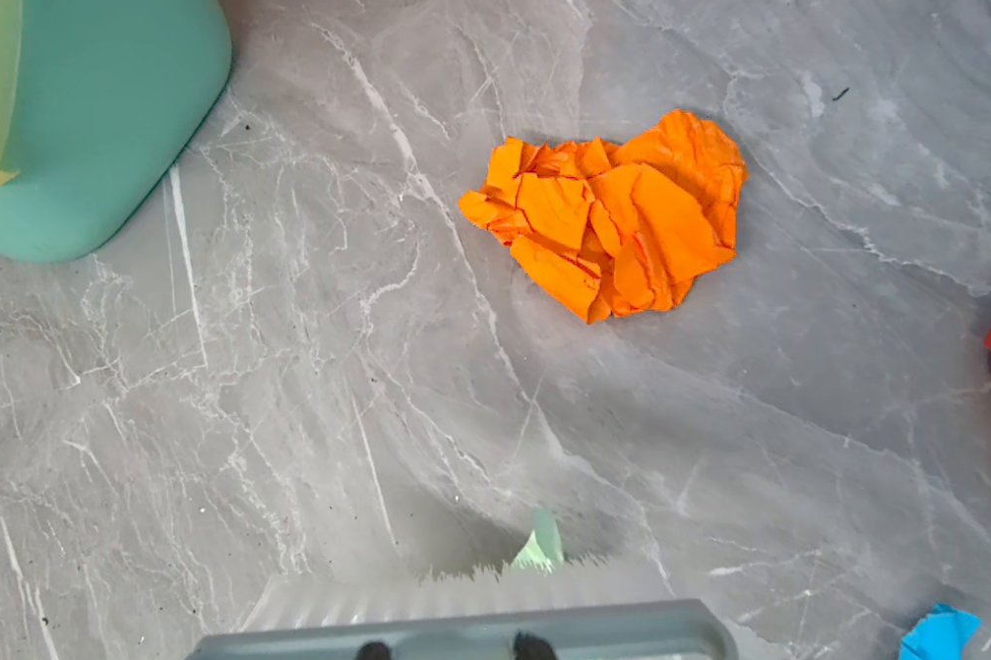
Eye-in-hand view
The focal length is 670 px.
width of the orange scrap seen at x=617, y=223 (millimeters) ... 104
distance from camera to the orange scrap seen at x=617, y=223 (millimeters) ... 299
